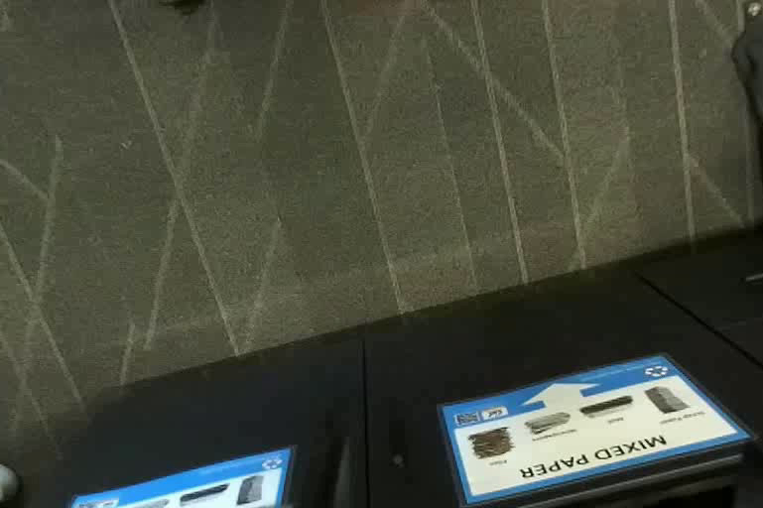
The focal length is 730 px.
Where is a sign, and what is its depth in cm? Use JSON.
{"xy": [623, 415], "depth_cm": 78.7}
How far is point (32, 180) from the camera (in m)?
1.187
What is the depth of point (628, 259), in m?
1.312
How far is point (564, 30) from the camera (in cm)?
116.3
